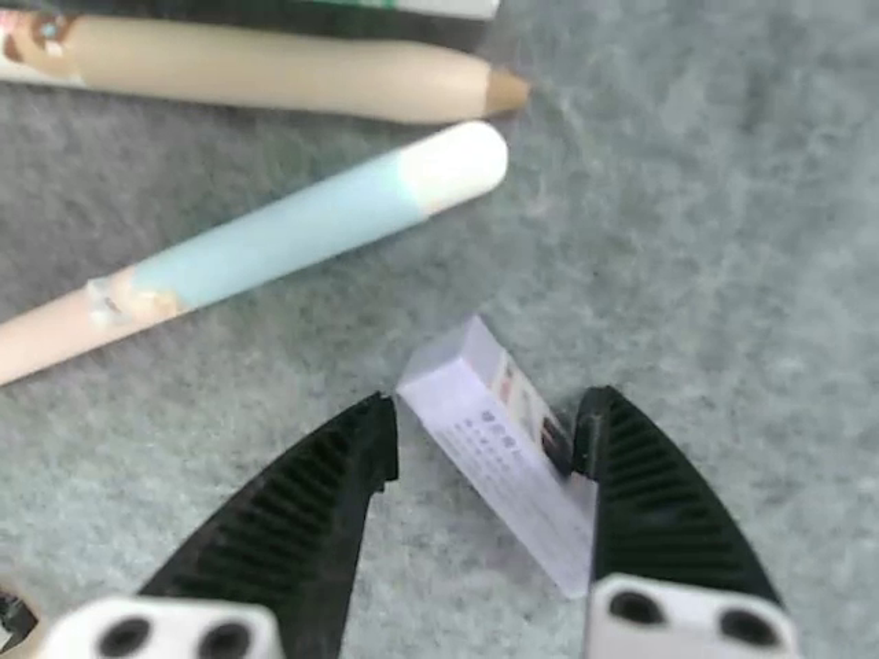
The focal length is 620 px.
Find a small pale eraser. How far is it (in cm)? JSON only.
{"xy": [474, 401], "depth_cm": 10.4}
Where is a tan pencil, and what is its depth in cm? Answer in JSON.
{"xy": [394, 81], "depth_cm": 8.6}
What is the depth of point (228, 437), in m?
0.140
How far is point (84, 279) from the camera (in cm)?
12.4
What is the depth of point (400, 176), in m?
0.092
